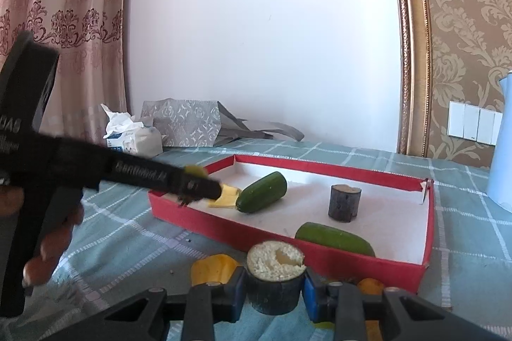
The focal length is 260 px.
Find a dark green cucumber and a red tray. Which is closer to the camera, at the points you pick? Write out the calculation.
Dark green cucumber: at (269, 189), depth ≈ 32.2 cm
Red tray: at (335, 264), depth ≈ 19.6 cm
Comparison: 19.6 < 32.2
Closer: red tray
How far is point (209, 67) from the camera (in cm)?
88.8
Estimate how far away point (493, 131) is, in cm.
47.6
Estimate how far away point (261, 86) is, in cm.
83.4
